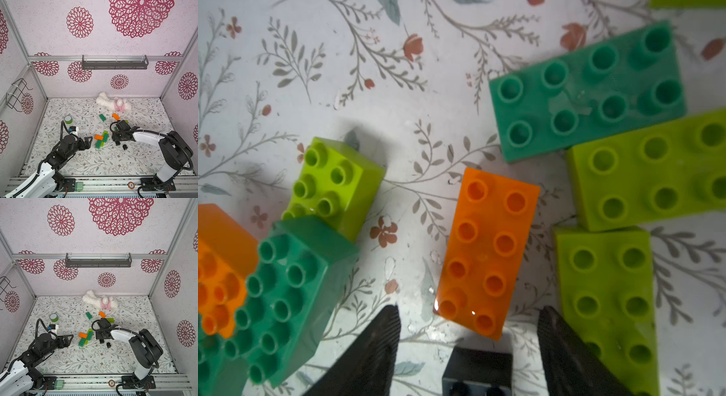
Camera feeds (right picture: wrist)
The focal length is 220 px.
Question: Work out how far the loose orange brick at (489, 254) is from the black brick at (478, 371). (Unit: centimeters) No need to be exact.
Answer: 6 cm

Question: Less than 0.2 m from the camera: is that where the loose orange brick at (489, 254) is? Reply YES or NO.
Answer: YES

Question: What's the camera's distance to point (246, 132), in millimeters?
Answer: 149 mm

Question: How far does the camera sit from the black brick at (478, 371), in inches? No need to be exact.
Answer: 4 in

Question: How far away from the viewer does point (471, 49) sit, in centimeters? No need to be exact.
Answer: 11 cm

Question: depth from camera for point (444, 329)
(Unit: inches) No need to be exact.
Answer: 5 in

